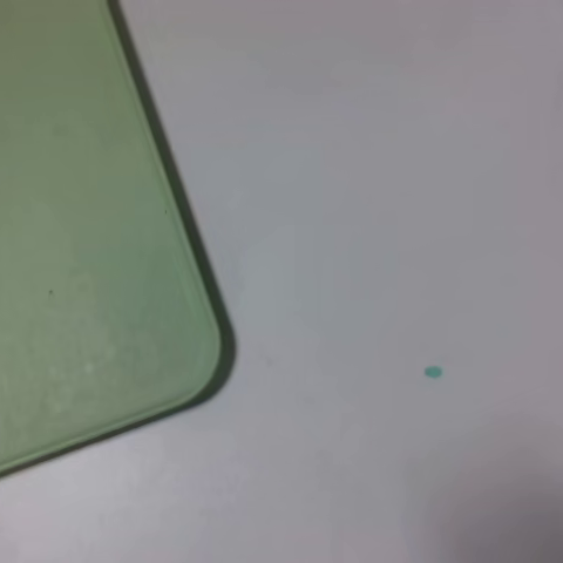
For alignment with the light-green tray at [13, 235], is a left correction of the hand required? yes
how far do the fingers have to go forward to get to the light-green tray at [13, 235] about 0.286 meters
